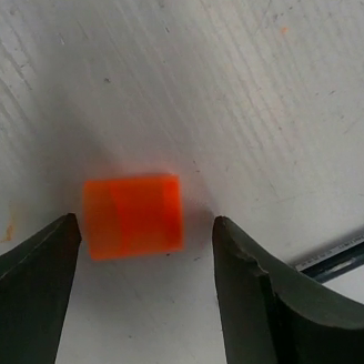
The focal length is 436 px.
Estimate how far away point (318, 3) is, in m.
0.128
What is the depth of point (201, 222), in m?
0.153
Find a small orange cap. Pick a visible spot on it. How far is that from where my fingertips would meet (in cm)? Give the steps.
Where the fingertips would meet: pixel (143, 224), depth: about 14.9 cm
Small orange cap: pixel (132, 216), depth: about 13.9 cm
Forward = object depth - fingertip depth = 13.9 - 14.9 = -1.0 cm
Right of the fingertips: about -0.3 cm
Down from the fingertips: about -0.4 cm
Distance = sqrt(forward^2 + right^2 + down^2) = sqrt((-1.0)^2 + (-0.3)^2 + (-0.4)^2) = 1.1 cm
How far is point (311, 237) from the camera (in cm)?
15.9
